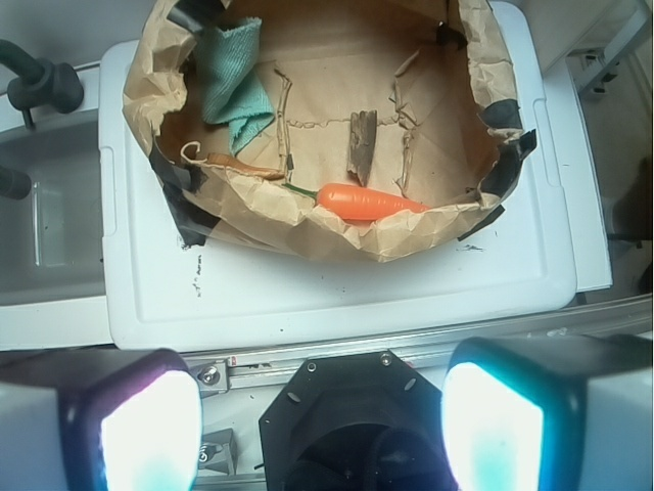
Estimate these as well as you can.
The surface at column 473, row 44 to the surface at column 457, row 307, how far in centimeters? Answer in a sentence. They're about 19.5 centimeters apart.
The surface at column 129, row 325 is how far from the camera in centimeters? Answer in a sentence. The camera is 28.5 centimeters from the surface at column 129, row 325.
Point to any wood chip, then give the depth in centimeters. column 361, row 145, 28.8 centimeters
